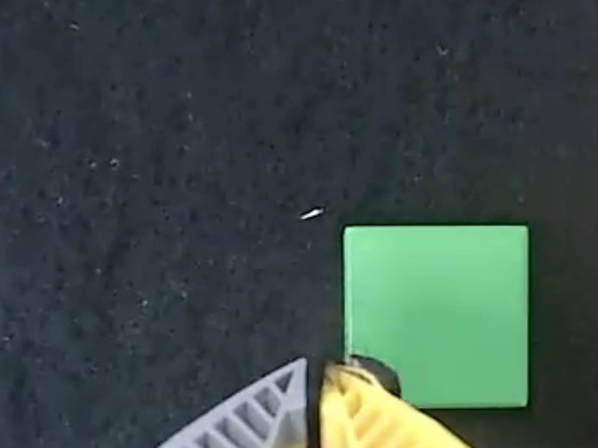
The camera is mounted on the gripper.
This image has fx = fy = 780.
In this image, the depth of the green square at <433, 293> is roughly fifteen centimetres.
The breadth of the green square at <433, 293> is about three centimetres.
